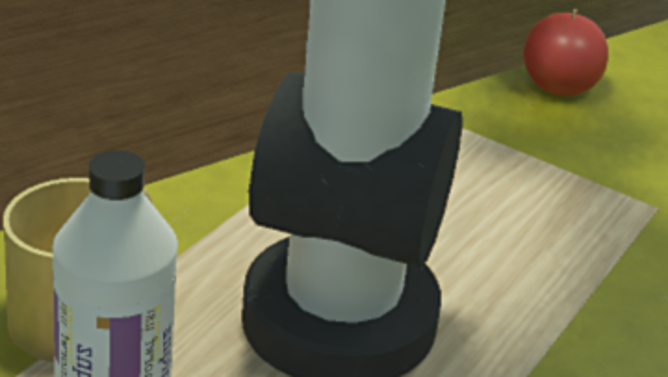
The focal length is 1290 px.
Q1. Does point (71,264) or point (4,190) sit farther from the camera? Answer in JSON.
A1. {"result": "point (4,190)"}

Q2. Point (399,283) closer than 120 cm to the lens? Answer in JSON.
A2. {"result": true}

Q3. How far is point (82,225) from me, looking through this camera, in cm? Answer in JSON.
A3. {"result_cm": 73.6}

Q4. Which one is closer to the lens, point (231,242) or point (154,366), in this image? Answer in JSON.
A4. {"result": "point (154,366)"}

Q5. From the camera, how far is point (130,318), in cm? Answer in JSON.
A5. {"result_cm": 75.0}

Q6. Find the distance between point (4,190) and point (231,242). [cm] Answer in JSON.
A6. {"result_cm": 118.1}

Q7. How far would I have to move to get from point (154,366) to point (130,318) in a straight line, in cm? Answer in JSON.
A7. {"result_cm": 4.7}

